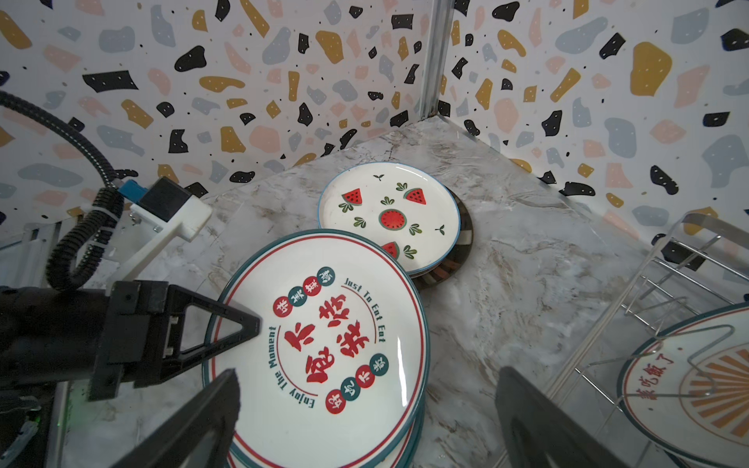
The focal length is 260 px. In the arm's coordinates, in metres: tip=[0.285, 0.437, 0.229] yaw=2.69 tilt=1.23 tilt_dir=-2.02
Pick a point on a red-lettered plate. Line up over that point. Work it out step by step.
Red-lettered plate: at (324, 344)
Spot straight below the gripper: (371, 449)
Offset right in the picture ~ -0.043 m
Offset up in the picture ~ 0.070 m
Picture right, in the arm's axes = (cos(yaw), sin(yaw)) = (cos(2.69), sin(2.69)) = (-0.900, 0.436)
Picture up, in the arm's axes = (-sin(yaw), cos(yaw)) = (-0.436, -0.900)
Move = offset right * picture right + offset up * picture up = -0.043 * (-0.900, 0.436) + 0.070 * (-0.436, -0.900) = (0.008, -0.082) m
Goal = tip + move = (0.285, 0.437) + (0.008, -0.082) = (0.293, 0.355) m
Distance to move = sqrt(0.008**2 + (-0.082)**2) = 0.082 m
Lined up already (within 0.02 m)? 0.082 >= 0.02, so no
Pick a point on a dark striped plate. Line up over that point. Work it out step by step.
Dark striped plate: at (457, 252)
Spot straight below the gripper: (371, 449)
Offset right in the picture ~ 0.118 m
Offset up in the picture ~ 0.203 m
Picture right, in the arm's axes = (cos(yaw), sin(yaw)) = (cos(2.69), sin(2.69)) = (-0.900, 0.436)
Picture up, in the arm's axes = (-sin(yaw), cos(yaw)) = (-0.436, -0.900)
Move = offset right * picture right + offset up * picture up = 0.118 * (-0.900, 0.436) + 0.203 * (-0.436, -0.900) = (-0.195, -0.131) m
Goal = tip + move = (0.285, 0.437) + (-0.195, -0.131) = (0.090, 0.306) m
Distance to move = sqrt((-0.195)**2 + (-0.131)**2) = 0.235 m
Lined up already (within 0.02 m)? 0.235 >= 0.02, so no
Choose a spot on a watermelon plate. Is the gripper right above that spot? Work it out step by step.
Watermelon plate: at (389, 214)
Spot straight below the gripper: (371, 449)
Offset right in the picture ~ 0.027 m
Offset up in the picture ~ 0.261 m
Picture right, in the arm's axes = (cos(yaw), sin(yaw)) = (cos(2.69), sin(2.69)) = (-0.900, 0.436)
Picture up, in the arm's axes = (-sin(yaw), cos(yaw)) = (-0.436, -0.900)
Move = offset right * picture right + offset up * picture up = 0.027 * (-0.900, 0.436) + 0.261 * (-0.436, -0.900) = (-0.138, -0.223) m
Goal = tip + move = (0.285, 0.437) + (-0.138, -0.223) = (0.147, 0.214) m
Distance to move = sqrt((-0.138)**2 + (-0.223)**2) = 0.262 m
Lined up (within 0.02 m)? 0.262 >= 0.02, so no
